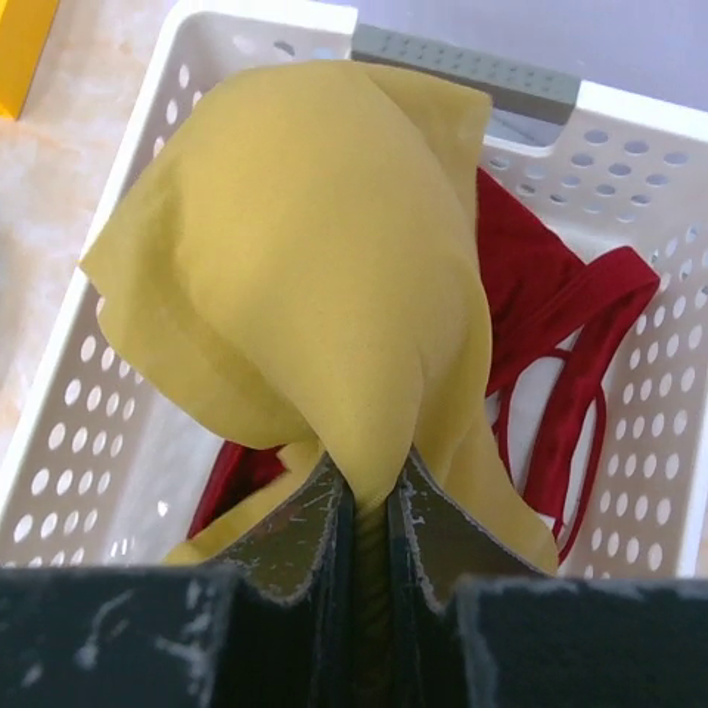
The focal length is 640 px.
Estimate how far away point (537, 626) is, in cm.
3.2
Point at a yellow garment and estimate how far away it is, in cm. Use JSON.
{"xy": [280, 261], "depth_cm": 12.0}
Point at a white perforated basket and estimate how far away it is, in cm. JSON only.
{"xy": [642, 180], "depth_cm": 24.6}
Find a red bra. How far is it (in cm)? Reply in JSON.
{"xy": [559, 295], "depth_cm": 24.6}
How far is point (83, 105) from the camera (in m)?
0.300
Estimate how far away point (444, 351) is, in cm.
13.1
